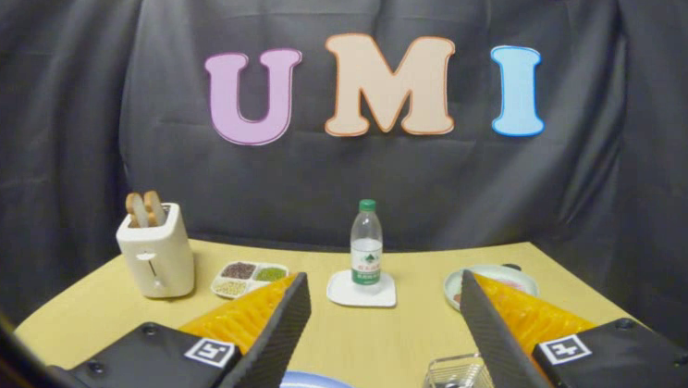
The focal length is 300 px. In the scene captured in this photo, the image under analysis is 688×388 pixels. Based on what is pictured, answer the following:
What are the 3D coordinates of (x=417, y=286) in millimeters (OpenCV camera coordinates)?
(151, 234, 619)

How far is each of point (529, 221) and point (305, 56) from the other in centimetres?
86.3

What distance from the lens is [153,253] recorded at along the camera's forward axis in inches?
18.88

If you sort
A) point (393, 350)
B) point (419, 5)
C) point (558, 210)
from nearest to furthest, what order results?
point (393, 350) < point (419, 5) < point (558, 210)

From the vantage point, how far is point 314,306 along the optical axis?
0.57m

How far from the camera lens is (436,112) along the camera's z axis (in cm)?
76.0

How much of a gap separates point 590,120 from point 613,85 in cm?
19.4

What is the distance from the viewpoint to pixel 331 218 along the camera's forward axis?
0.87m

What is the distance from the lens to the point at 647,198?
58.0cm

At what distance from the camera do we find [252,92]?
0.79m

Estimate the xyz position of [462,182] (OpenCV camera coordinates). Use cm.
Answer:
(33.2, -3.1, 80.4)

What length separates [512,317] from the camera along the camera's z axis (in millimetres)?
94

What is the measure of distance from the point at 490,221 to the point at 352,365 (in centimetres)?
61.9

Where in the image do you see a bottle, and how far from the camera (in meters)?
(366, 244), 0.561 meters

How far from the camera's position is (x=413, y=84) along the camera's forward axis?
0.75 meters

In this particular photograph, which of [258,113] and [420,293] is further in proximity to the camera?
[258,113]

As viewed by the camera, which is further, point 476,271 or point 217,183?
point 217,183

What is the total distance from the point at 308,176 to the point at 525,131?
646mm
